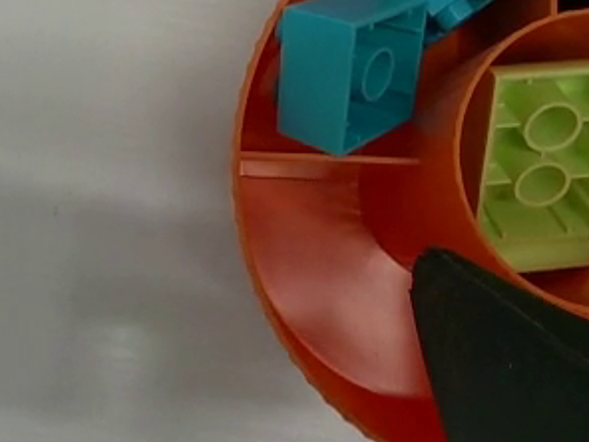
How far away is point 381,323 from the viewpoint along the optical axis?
0.851ft

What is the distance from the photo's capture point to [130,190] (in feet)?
0.879

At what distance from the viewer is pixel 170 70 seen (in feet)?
0.886

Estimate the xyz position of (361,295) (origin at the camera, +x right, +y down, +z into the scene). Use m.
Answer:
(0.021, 0.024, 0.260)

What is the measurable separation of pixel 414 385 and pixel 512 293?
13.8cm

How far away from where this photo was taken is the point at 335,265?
0.260 metres

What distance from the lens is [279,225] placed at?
25.9 cm

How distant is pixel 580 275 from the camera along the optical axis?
203 millimetres

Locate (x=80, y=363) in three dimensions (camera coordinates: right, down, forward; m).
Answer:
(-0.073, 0.049, 0.265)

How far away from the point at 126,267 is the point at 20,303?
0.038m

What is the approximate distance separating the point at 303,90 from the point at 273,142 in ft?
0.106

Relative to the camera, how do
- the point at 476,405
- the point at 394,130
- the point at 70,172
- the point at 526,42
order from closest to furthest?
the point at 476,405
the point at 526,42
the point at 394,130
the point at 70,172

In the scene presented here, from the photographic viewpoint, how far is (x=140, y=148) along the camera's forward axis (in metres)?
0.268

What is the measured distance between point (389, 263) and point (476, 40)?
0.082 metres

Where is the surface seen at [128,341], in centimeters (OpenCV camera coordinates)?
(-5.7, 4.1, 26.7)

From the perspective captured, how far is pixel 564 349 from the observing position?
99 mm

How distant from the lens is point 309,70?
180mm

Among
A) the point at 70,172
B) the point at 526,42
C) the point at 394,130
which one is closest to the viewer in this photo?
the point at 526,42

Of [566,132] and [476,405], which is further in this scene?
[566,132]

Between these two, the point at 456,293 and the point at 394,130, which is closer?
the point at 456,293

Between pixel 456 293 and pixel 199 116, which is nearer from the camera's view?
pixel 456 293

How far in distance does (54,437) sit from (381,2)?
0.180 metres
